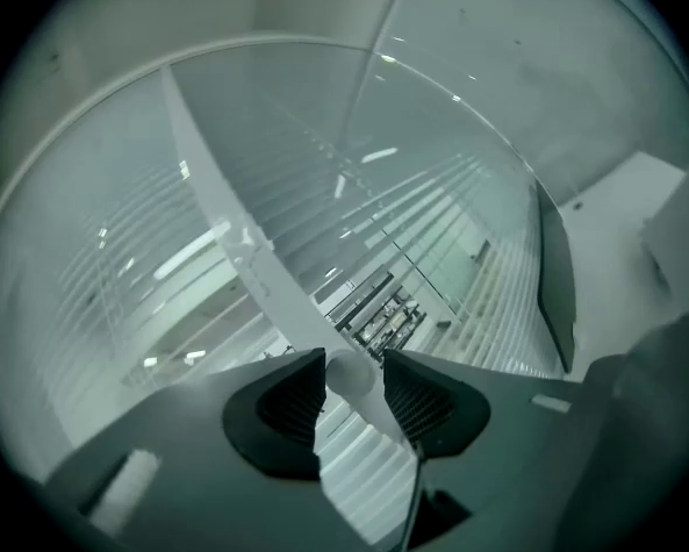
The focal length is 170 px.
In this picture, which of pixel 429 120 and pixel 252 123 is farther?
pixel 429 120

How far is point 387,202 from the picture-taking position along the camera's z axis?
0.23 meters

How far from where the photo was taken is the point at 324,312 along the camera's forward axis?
15.9 cm

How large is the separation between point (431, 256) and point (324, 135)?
10.39 inches

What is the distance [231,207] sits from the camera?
14.7 cm

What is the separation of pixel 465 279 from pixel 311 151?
29.3 cm

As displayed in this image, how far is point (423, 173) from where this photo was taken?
27.2 centimetres

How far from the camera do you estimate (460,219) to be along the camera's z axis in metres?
0.26

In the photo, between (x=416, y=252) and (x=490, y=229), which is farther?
(x=490, y=229)

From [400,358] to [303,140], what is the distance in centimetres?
31.5

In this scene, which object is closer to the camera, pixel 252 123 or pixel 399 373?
pixel 399 373

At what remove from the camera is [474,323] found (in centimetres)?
19.4

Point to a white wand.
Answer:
(358, 378)

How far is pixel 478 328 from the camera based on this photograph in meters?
0.19

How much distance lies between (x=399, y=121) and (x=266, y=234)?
42.3cm

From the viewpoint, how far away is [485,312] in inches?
8.03

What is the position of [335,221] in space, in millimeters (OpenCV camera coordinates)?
(-11, -63, 198)

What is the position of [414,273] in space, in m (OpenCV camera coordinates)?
(0.082, -0.002, 0.199)
